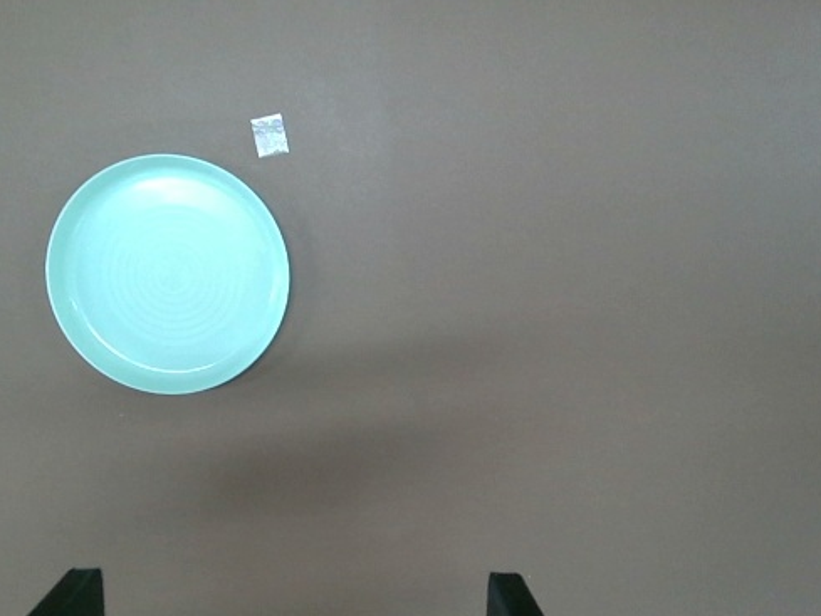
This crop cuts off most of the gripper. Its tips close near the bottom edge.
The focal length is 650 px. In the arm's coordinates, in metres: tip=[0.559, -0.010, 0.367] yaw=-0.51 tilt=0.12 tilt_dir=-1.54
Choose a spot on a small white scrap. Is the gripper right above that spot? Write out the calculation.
Small white scrap: at (269, 131)
Going straight down, the gripper lands at: (298, 332)
Offset right in the picture ≈ -0.018 m
Offset up in the picture ≈ 0.157 m
Picture right, in the arm's axes = (cos(yaw), sin(yaw)) = (cos(-0.51), sin(-0.51)) = (0.873, -0.488)
Picture up, in the arm's axes = (-sin(yaw), cos(yaw)) = (0.488, 0.873)
Move = offset right × picture right + offset up × picture up = -0.018 × (0.873, -0.488) + 0.157 × (0.488, 0.873) = (0.061, 0.146) m
Goal = tip + move = (0.559, -0.010) + (0.061, 0.146) = (0.620, 0.136) m
Length of the move = √(0.061² + 0.146²) = 0.158 m
Lined up (within 0.02 m)? 0.158 ≥ 0.02, so no
